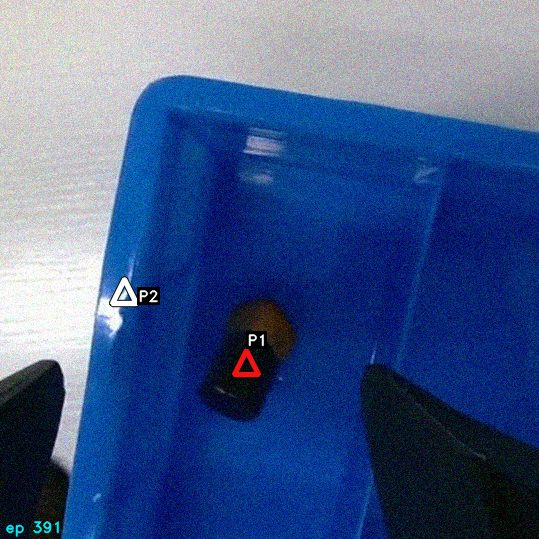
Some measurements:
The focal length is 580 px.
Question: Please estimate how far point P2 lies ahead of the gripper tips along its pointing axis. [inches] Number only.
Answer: 1.1

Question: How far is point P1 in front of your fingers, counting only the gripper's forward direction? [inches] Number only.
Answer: 1.3

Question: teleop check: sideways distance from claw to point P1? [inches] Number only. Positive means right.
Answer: 0.4

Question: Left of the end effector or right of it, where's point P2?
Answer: left

